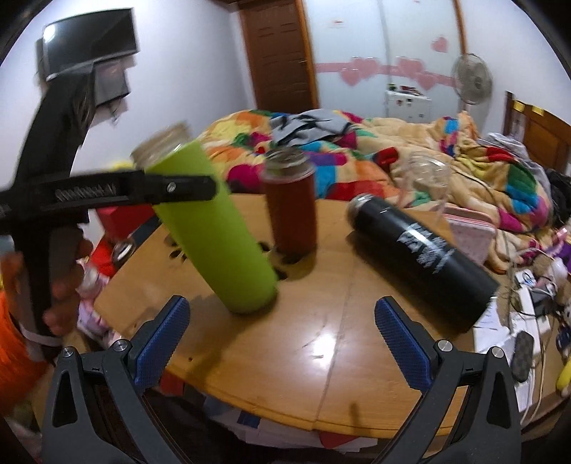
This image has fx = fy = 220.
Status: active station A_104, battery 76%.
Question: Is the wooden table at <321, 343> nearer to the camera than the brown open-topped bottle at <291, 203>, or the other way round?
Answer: the wooden table

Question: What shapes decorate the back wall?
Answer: The back wall is decorated with pink heart shapes.

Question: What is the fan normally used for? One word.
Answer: Cooling

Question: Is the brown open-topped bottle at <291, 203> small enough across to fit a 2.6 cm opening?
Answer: no

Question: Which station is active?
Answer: Station A_104

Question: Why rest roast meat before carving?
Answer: Resting lets the juices settle back into the meat so it stays moist.

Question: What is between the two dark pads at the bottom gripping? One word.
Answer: Nothing

